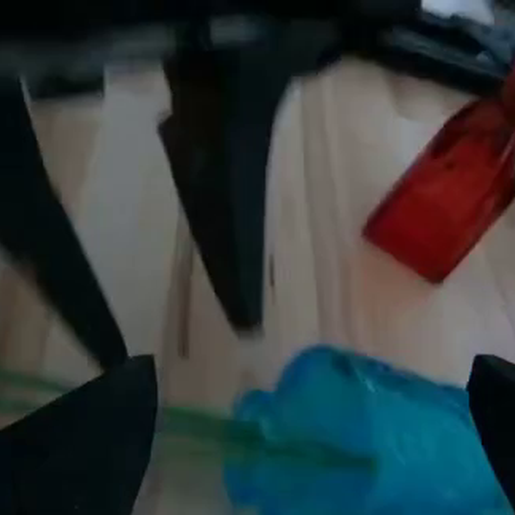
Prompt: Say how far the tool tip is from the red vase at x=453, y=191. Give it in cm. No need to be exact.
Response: 16

